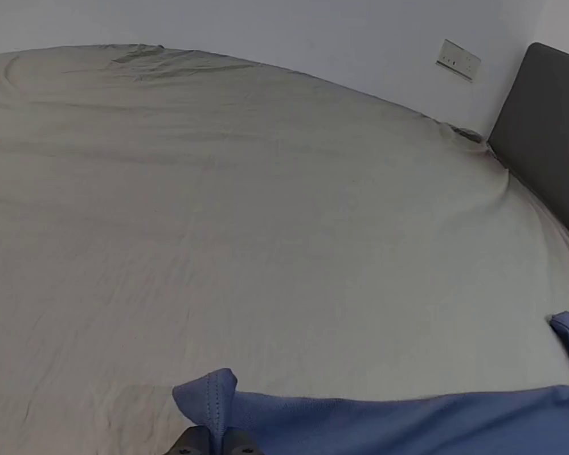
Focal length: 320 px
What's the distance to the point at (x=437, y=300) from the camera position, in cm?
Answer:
27.9 cm
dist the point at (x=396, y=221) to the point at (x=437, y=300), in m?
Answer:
0.114 m
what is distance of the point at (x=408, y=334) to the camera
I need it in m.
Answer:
0.235 m
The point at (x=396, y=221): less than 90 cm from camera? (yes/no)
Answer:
yes
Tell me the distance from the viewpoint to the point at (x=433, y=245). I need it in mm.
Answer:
355 mm
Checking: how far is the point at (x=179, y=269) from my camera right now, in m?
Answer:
0.217 m
